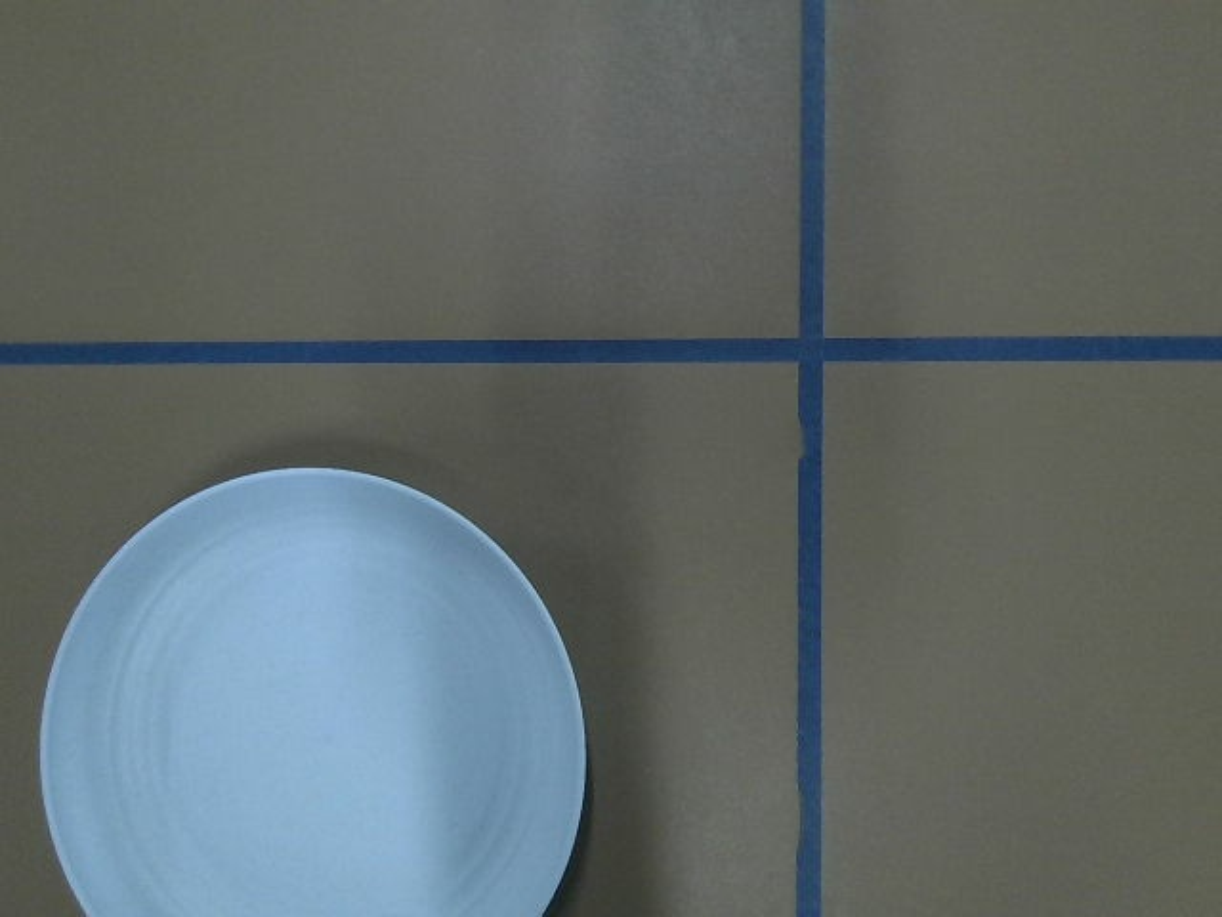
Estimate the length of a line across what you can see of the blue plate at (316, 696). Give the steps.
True span ≈ 22.6 cm
Edge pixels: (46, 692), (577, 692)
Span in pixels = 577 − 46 = 531 px
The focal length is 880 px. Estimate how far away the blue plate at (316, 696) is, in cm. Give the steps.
Depth = focal length × true span / span in pixels = 880 × 22.6 / 531 = 37.5 cm
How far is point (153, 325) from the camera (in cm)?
40.0
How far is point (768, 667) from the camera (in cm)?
37.0
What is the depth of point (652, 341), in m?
0.381
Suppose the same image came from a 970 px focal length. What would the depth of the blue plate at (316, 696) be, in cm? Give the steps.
Depth = focal length × true span / span in pixels = 970 × 22.6 / 531 = 41.3 cm
